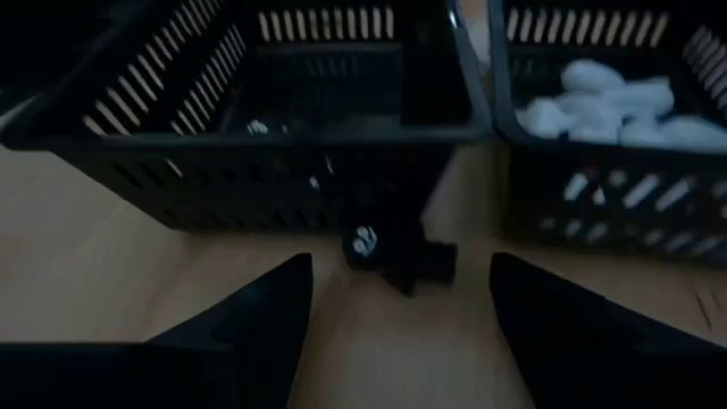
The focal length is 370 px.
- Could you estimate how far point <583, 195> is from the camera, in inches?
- 3.5 inches.
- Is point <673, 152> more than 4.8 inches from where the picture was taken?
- No.
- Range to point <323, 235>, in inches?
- 5.1 inches.
